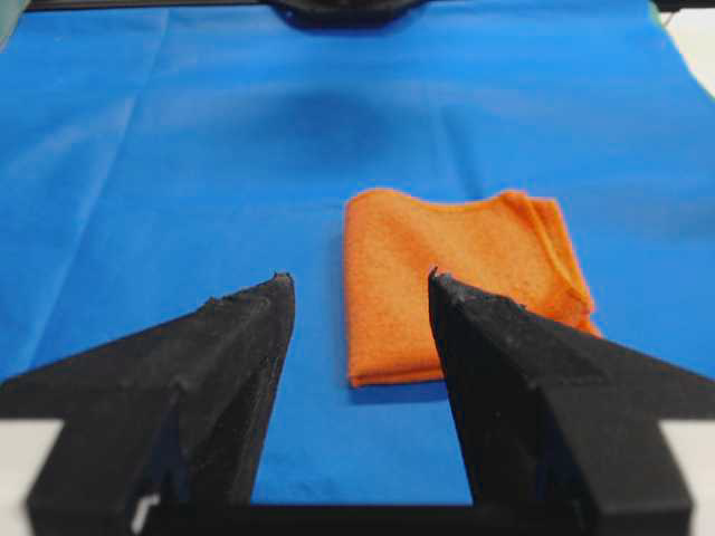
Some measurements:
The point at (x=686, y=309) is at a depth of 0.438 m.
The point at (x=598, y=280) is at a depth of 0.458 m.
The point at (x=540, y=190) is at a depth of 0.530 m.
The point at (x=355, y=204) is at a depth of 0.481 m.
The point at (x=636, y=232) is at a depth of 0.492 m.
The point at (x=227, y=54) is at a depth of 0.705 m.
